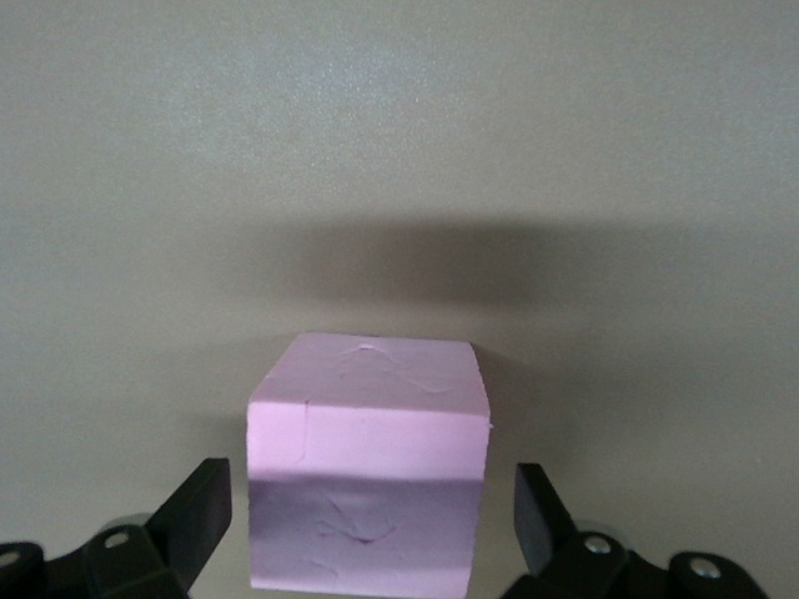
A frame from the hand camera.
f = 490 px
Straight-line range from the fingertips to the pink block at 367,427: 5 cm.
